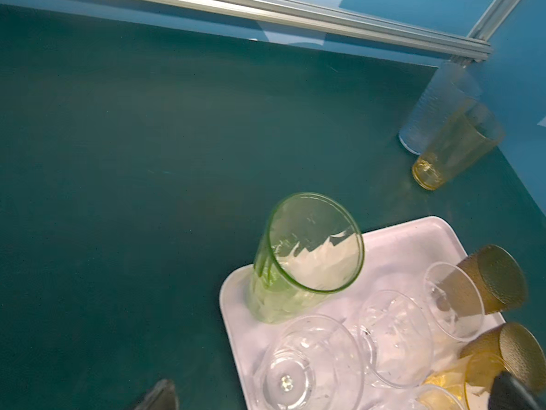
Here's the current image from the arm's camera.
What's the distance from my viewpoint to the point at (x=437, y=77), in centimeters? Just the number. 46
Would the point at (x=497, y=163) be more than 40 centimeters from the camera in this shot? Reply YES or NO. YES
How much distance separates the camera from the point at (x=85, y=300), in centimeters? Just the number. 32
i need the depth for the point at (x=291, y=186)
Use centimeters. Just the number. 43
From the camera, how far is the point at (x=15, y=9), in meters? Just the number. 0.45
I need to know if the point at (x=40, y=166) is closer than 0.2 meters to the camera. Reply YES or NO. NO
